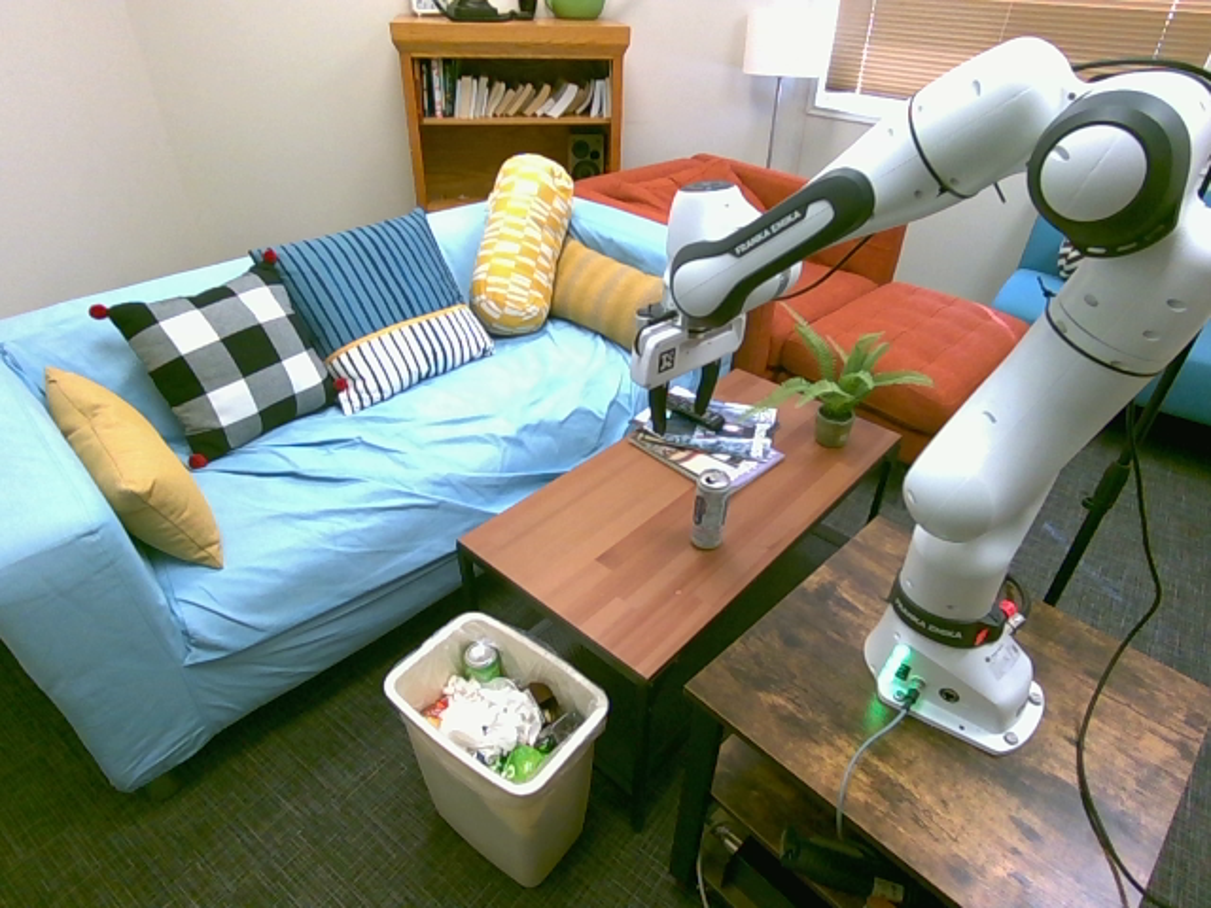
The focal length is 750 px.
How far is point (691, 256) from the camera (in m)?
0.837
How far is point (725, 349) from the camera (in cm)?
108.6
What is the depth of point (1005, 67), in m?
0.622
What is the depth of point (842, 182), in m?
0.714
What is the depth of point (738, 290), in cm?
81.6
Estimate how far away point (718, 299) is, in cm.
83.2
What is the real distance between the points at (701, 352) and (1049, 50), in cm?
52.6
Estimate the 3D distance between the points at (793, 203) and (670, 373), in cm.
32.7
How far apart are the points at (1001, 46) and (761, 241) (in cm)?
25.6
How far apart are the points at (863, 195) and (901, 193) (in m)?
0.035
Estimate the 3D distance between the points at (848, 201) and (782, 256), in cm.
8.4
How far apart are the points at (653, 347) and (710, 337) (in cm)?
11.6
